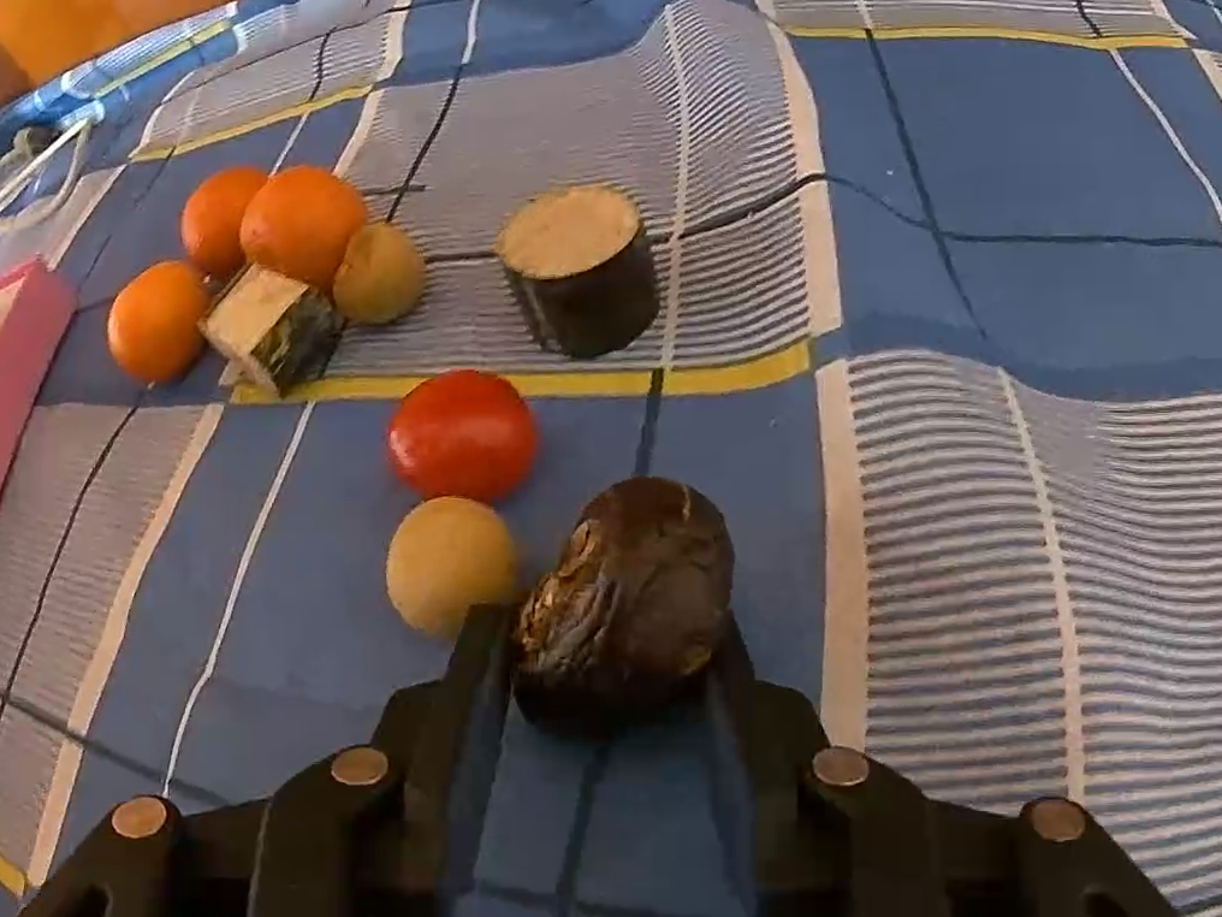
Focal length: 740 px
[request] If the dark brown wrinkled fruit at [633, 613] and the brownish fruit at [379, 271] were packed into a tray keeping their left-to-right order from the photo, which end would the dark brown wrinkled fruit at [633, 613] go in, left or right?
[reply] right
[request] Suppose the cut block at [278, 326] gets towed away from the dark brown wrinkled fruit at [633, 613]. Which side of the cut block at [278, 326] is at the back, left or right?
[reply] right
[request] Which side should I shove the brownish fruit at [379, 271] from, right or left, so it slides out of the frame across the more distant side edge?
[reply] left
